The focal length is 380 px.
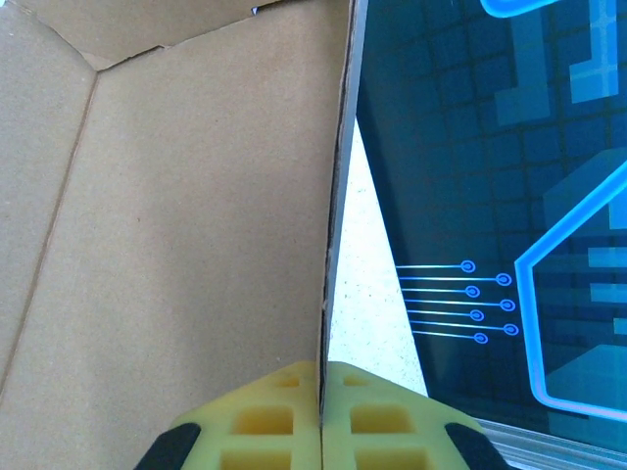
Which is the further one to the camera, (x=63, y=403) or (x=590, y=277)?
(x=590, y=277)

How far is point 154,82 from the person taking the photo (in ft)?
0.563

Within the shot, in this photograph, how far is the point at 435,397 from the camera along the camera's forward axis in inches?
23.78

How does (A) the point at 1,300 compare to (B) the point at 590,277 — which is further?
(B) the point at 590,277

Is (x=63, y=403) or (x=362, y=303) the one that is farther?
(x=362, y=303)

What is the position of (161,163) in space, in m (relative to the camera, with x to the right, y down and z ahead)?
(-0.065, -0.032, 0.162)

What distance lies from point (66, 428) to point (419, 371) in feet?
1.606

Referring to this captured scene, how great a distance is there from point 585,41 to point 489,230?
199mm

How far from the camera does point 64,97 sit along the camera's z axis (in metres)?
0.186

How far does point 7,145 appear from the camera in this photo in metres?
0.171

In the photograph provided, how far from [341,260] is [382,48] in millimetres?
234

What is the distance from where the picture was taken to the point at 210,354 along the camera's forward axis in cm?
13.2

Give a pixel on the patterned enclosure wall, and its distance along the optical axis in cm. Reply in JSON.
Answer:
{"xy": [490, 196], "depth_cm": 42.4}

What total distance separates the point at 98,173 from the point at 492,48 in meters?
0.359

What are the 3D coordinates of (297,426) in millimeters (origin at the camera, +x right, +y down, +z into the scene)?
(-3, 31, 63)

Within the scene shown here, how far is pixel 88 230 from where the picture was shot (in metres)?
0.175

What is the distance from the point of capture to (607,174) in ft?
1.174

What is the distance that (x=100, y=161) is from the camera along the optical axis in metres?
0.181
